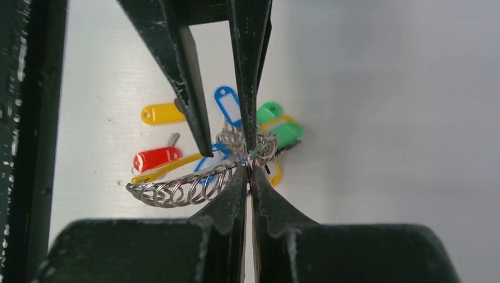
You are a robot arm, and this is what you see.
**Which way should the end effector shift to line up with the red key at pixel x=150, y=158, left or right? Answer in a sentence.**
The red key at pixel x=150, y=158 lies to the gripper's left.

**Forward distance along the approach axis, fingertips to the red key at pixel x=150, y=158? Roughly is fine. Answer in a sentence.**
Counting only the direction the gripper points, the red key at pixel x=150, y=158 is ahead of the jaw tips by 3 inches.

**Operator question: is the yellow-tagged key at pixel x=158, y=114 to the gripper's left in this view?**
Yes.

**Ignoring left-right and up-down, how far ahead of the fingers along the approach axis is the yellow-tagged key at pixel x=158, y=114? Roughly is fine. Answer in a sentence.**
In the gripper's forward direction, the gap from the tips to the yellow-tagged key at pixel x=158, y=114 measures 4 inches.

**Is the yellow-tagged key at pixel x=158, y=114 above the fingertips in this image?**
Yes.

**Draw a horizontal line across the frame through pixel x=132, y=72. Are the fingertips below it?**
Yes.

